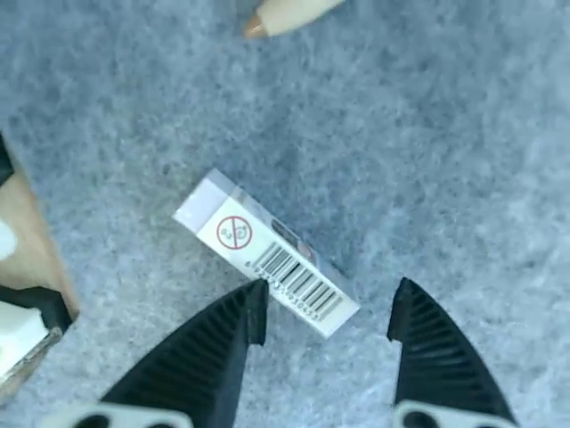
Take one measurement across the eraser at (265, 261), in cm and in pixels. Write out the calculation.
Physical size ~ 1.9 cm
Edge pixels: (251, 279), (291, 230)
Apparent size = sqrt((291 - 251)**2 + (279 - 230)**2) = 63 px
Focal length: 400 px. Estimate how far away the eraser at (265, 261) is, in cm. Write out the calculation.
Depth = focal length * physical size / apparent size = 400 * 1.9 / 63 = 12.1 cm
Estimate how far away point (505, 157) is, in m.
0.118
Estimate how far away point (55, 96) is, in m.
0.112
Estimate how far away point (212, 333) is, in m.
0.101
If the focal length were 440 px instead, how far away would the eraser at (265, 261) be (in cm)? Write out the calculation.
Depth = focal length * physical size / apparent size = 440 * 1.9 / 63 = 13.3 cm
